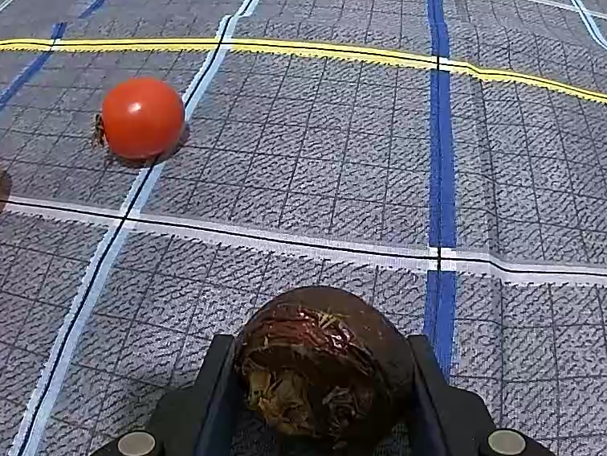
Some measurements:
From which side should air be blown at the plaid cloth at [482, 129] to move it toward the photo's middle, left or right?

right

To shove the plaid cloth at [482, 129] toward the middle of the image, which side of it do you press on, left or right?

right

